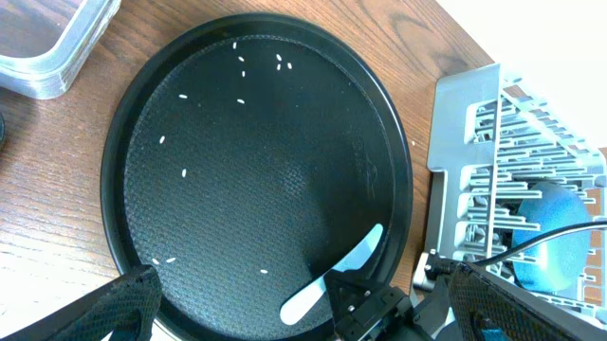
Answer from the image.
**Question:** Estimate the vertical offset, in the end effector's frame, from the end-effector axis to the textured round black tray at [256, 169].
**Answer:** 66mm down.

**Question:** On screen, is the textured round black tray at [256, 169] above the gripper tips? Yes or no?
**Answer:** Yes.

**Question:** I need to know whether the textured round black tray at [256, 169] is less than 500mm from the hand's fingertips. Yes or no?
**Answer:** Yes.

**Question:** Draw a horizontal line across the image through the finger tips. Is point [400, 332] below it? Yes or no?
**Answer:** Yes.

